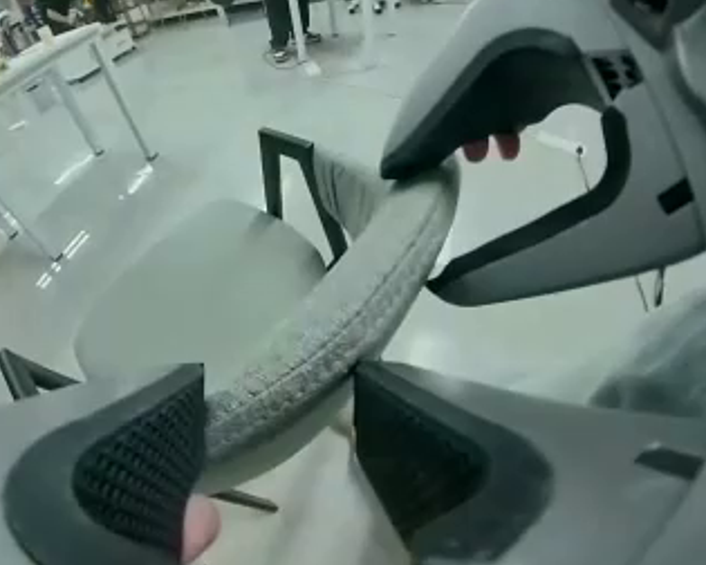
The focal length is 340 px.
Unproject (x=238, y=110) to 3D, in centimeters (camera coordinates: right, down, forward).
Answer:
(-69.3, -105.7, 182.3)

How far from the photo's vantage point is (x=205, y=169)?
1503 millimetres

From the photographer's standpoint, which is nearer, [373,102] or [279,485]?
[279,485]

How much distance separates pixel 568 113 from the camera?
5.106ft

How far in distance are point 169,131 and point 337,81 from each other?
1.155 metres

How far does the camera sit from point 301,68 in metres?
2.118

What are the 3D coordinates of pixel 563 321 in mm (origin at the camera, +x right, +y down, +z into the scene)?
(666, 146, 1054)

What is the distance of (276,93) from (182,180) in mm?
942

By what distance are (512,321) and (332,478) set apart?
0.683 m

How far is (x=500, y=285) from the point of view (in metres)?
0.128

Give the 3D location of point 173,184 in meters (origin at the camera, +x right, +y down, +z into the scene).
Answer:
(-0.876, -0.455, 1.451)

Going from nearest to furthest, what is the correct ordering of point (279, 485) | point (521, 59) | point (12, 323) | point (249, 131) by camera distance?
point (521, 59), point (279, 485), point (12, 323), point (249, 131)

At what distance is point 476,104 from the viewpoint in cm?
12.4

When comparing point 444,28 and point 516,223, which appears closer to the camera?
point 516,223

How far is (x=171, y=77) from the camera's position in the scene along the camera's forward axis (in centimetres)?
232.6

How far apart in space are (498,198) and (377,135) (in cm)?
64.7

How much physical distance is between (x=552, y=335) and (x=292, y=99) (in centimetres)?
179.8

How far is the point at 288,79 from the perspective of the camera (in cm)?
202.0

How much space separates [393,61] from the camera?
2.031 metres

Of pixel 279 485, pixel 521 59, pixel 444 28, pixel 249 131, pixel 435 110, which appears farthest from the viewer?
pixel 444 28

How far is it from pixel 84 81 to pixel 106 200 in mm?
2944

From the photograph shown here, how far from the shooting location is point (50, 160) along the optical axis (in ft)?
5.618

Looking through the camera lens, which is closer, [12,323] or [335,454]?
[335,454]
